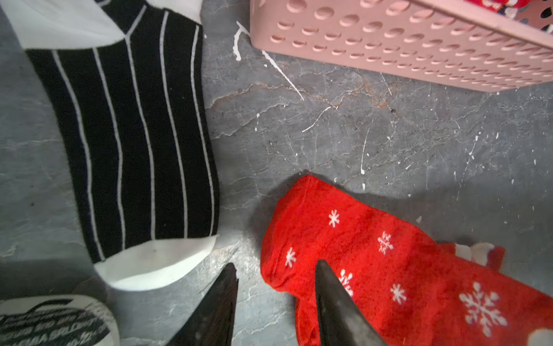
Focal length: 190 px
If someone said the camera shows the red snowflake sock near x=429, y=298 on the gripper's left, would you agree or disagree?

disagree

Measuring the red snowflake sock near x=429, y=298's sideways offset from the gripper along the camera's left-to-right axis, is it positive or negative?

positive

Suppose the image were accidentally flipped top-to-bottom. On which side of centre would the basket near x=446, y=42 then be, right or left?

right

